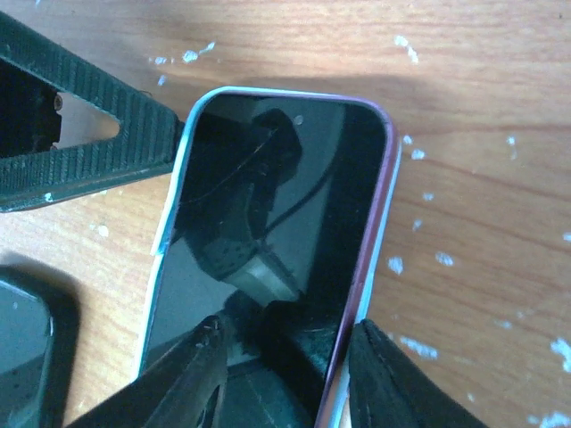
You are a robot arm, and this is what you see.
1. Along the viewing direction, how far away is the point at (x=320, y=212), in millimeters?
About 102mm.
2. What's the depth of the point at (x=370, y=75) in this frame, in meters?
It's 0.111m away.
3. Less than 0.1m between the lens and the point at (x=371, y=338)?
yes
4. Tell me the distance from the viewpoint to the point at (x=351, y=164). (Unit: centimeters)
That's 9.9cm.
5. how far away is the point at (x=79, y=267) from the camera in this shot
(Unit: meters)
About 0.160m from the camera.
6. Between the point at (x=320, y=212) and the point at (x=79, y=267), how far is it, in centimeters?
Roughly 12.3cm.
